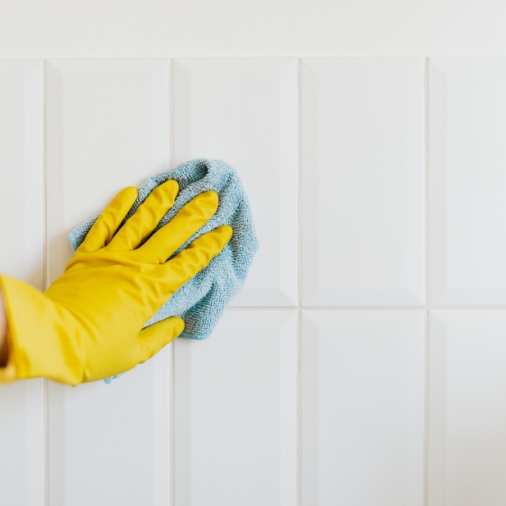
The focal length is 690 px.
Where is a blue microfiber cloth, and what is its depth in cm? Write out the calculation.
Position in the image: (224, 266)
Edge pixels: (200, 338), (204, 158)
Size in the image = √((204 − 200)² + (338 − 158)²) = 180 px
True size ≈ 14.2 cm
Distance = focal length × true size / size in the image = 690 × 14.2 / 180 = 54.4 cm
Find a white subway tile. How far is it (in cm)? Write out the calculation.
Position in the image: (363, 182)
Edge pixels: (363, 59), (363, 305)
Size in the image = 305 − 59 = 246 px
True size ≈ 19.9 cm
Distance = focal length × true size / size in the image = 690 × 19.9 / 246 = 55.8 cm
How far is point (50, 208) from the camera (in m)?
0.559
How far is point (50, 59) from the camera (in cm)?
55.6
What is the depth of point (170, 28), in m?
0.559
